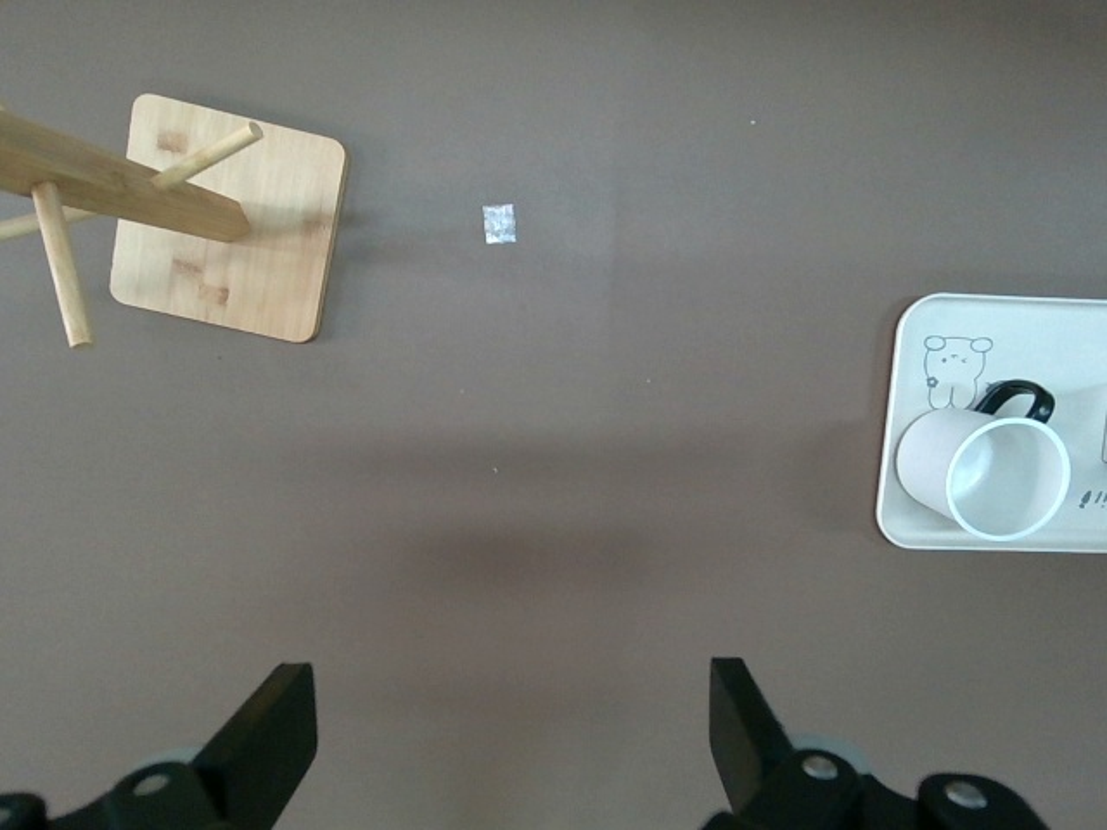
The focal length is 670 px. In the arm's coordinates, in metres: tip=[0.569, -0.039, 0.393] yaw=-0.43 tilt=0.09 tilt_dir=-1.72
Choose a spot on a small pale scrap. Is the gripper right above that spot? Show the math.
Small pale scrap: at (497, 215)
Where the gripper would land: (534, 413)
Offset right in the picture ≈ -0.025 m
Offset up in the picture ≈ 0.161 m
Picture right, in the arm's axes = (cos(yaw), sin(yaw)) = (cos(-0.43), sin(-0.43)) = (0.909, -0.417)
Picture up, in the arm's axes = (-sin(yaw), cos(yaw)) = (0.417, 0.909)
Move = offset right * picture right + offset up * picture up = -0.025 * (0.909, -0.417) + 0.161 * (0.417, 0.909) = (0.044, 0.157) m
New position = tip + move = (0.569, -0.039) + (0.044, 0.157) = (0.613, 0.118) m
Length of the move = sqrt(0.044^2 + 0.157^2) = 0.163 m
Lined up (within 0.02 m)? 0.163 >= 0.02, so no
